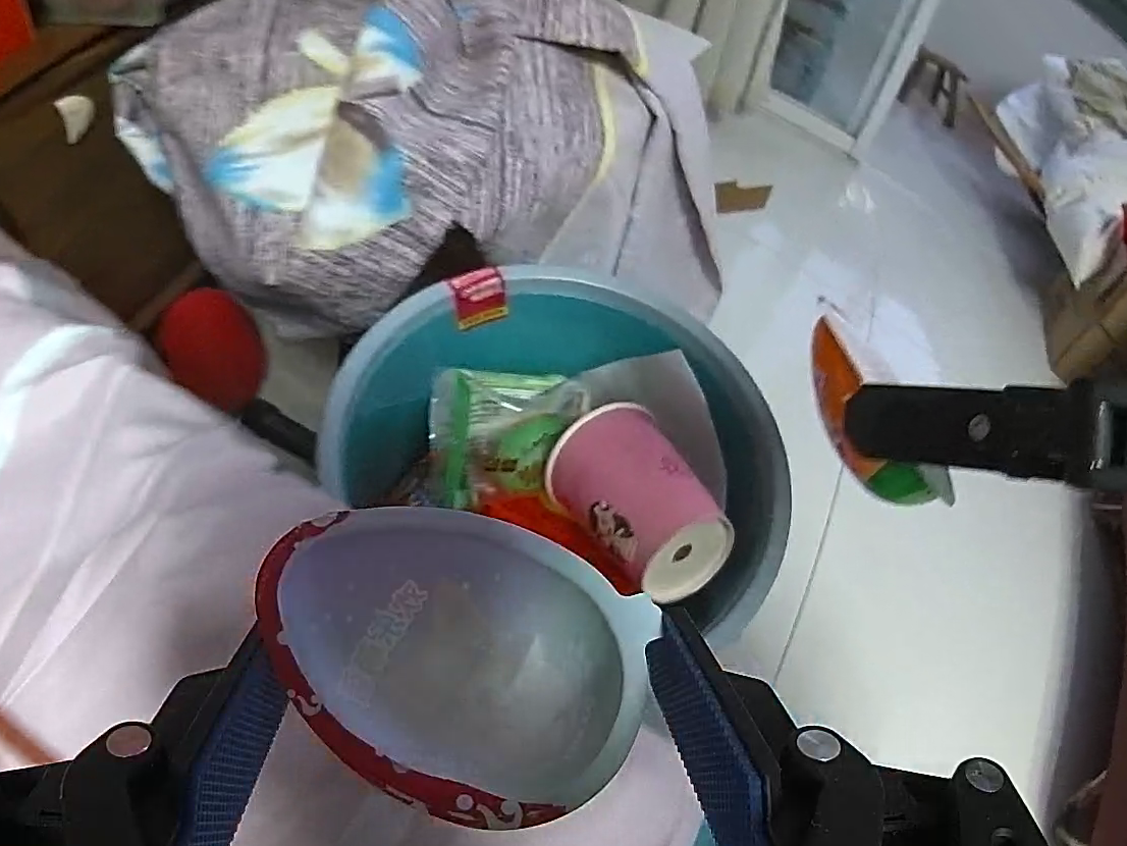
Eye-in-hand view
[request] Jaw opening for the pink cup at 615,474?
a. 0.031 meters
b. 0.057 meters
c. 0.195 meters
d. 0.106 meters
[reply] b
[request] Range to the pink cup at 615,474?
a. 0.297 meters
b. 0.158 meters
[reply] a
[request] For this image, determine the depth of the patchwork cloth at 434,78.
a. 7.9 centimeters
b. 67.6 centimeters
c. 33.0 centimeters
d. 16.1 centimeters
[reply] c
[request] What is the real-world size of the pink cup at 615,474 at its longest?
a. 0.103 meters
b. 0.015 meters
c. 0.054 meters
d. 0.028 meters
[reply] a
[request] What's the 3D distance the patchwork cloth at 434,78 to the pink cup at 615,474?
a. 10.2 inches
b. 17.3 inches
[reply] a
